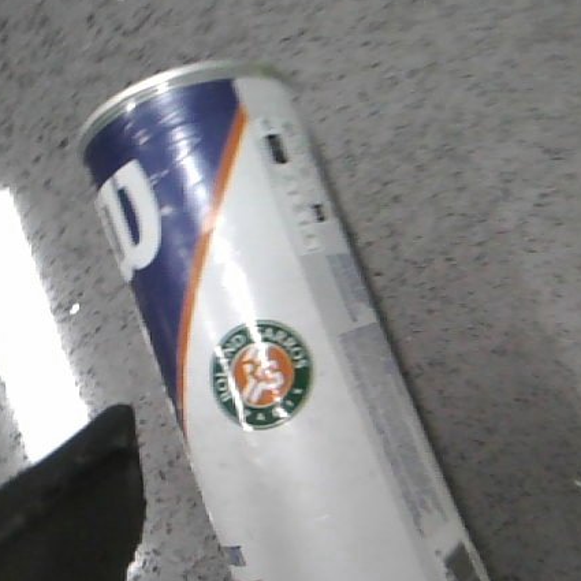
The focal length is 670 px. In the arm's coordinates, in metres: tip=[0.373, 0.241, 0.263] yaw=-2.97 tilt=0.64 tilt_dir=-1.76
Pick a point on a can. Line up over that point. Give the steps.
Can: pixel (328, 503)
Where the gripper would land: (301, 438)
Offset right in the image: about 0.007 m
Offset up in the image: about -0.017 m
Image right, in the arm's axes = (cos(yaw), sin(yaw)) = (cos(-2.97), sin(-2.97)) = (-0.985, -0.171)
Image up, in the arm's axes = (-sin(yaw), cos(yaw)) = (0.171, -0.985)
Move = offset right * image right + offset up * image up = 0.007 * (-0.985, -0.171) + (-0.017) * (0.171, -0.985) = (-0.010, 0.016) m
Goal = tip + move = (0.373, 0.241) + (-0.010, 0.016) = (0.363, 0.257) m
Length of the move = sqrt((-0.010)^2 + 0.016^2) = 0.019 m
Lined up to begin with (within 0.02 m)? 0.019 < 0.02, so yes
